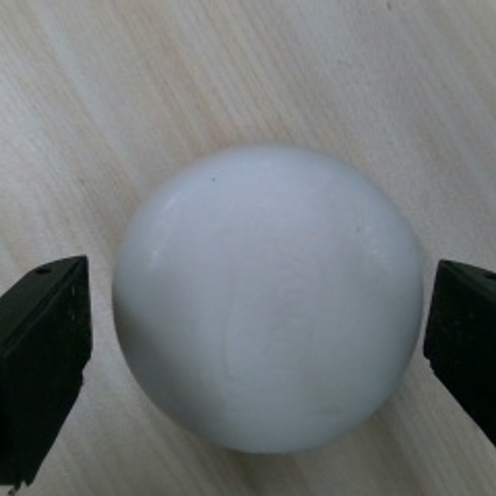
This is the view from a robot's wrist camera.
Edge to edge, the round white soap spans 63 mm.
